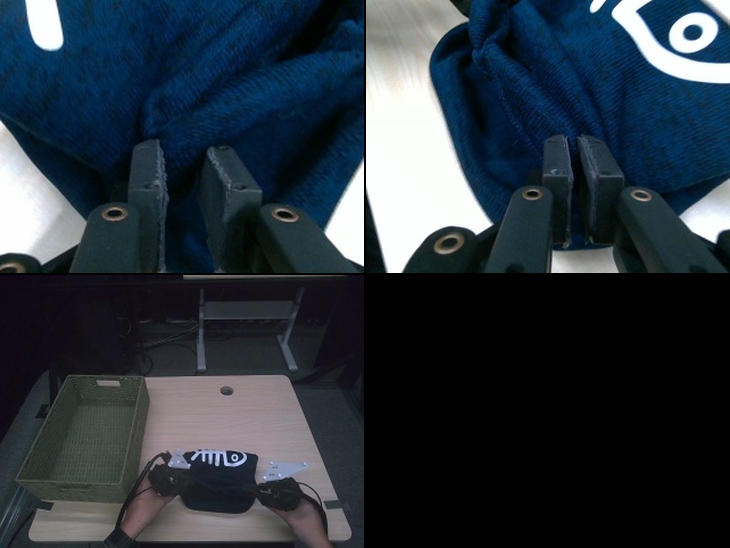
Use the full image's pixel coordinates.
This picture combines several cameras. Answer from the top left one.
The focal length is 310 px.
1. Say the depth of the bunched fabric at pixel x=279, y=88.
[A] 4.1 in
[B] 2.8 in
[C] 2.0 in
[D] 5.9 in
A
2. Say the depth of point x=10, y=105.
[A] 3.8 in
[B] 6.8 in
A
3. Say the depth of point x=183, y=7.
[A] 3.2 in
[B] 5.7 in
B
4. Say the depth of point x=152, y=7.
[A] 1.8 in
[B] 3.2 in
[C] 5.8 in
C
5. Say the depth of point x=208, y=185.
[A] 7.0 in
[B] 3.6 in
B
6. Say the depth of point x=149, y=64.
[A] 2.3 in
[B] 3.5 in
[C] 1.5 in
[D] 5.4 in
D
